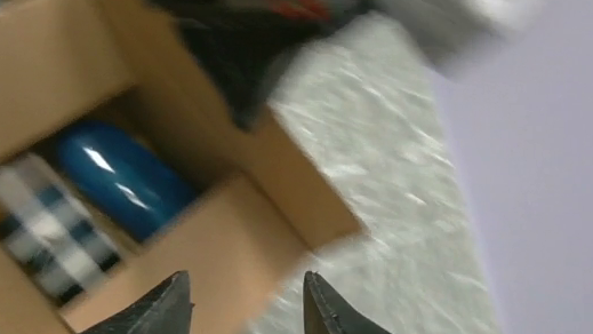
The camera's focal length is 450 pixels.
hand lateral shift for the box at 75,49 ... 13.2 centimeters to the left
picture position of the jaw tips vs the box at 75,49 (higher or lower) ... lower
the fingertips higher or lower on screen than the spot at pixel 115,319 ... higher
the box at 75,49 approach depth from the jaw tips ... 22.6 centimeters
